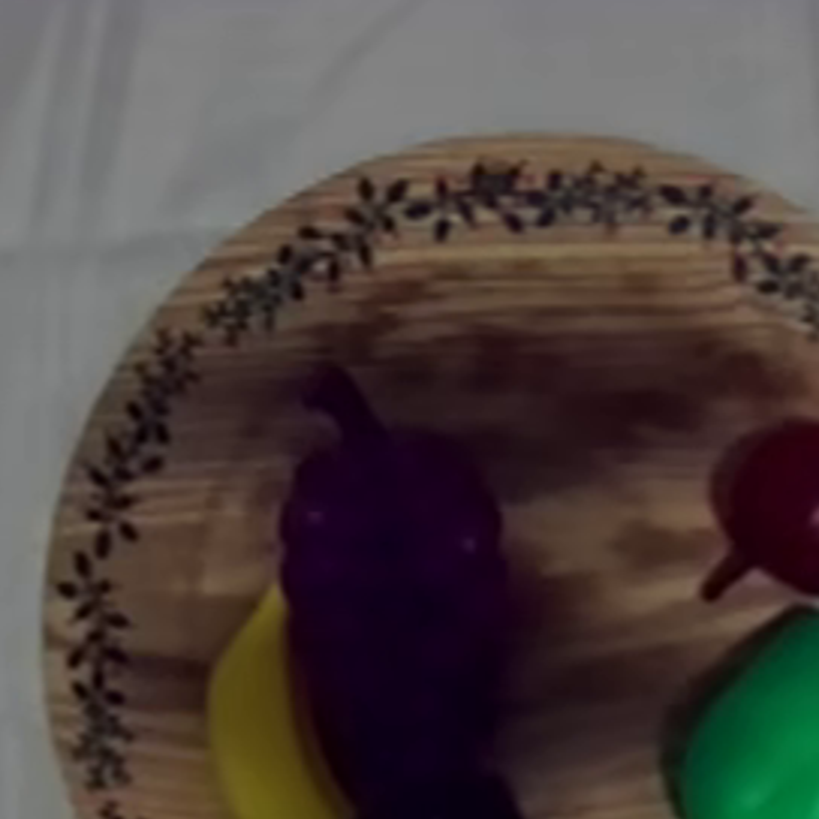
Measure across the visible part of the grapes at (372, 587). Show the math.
Real size ≈ 6.2 cm
Edge pixels: (284, 599), (508, 570)
Apparent size = sqrt((508 - 284)^2 + (599 - 570)^2) = 226 px
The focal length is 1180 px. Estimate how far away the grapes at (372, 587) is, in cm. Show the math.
Distance from the camera = focal length * real size / apparent size = 1180 * 6.2 / 226 = 32.4 cm
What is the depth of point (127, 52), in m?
0.378
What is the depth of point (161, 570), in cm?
36.1
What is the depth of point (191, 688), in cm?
35.8
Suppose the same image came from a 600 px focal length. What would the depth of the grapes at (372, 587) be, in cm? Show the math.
Distance from the camera = focal length * real size / apparent size = 600 * 6.2 / 226 = 16.5 cm
